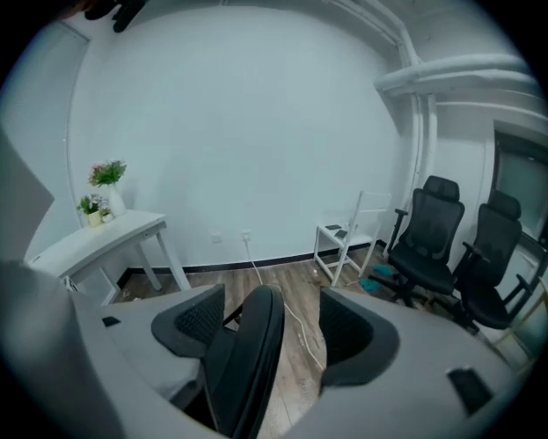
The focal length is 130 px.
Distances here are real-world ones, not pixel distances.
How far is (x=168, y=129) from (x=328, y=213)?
5.154 ft

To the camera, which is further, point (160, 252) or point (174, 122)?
point (160, 252)

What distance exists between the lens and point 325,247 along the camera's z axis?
1468 millimetres

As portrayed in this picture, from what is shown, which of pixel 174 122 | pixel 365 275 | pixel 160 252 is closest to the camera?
pixel 174 122

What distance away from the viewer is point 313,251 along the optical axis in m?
1.444

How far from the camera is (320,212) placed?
127.2 centimetres

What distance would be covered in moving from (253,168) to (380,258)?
1835mm

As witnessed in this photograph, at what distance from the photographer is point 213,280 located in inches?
44.67

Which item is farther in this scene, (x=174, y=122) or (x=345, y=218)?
(x=345, y=218)

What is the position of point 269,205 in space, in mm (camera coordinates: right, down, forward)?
(-37, -120, 1124)

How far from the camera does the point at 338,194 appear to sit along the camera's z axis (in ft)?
4.085

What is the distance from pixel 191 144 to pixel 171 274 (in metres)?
1.262

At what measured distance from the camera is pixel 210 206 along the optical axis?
1008mm

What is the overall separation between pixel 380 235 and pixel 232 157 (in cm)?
210.1

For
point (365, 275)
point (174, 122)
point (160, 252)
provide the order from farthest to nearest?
point (365, 275)
point (160, 252)
point (174, 122)

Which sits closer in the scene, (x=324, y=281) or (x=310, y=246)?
(x=324, y=281)

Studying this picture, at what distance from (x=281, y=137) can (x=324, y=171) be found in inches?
18.64

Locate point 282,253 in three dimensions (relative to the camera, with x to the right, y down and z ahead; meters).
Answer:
(0.092, 0.359, 1.355)

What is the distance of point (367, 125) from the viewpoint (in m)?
1.033

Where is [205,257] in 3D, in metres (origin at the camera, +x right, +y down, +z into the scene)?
(-0.659, 0.362, 1.164)

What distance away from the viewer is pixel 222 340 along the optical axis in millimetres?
374

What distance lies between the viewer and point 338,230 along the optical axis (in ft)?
3.949

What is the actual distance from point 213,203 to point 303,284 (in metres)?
1.055
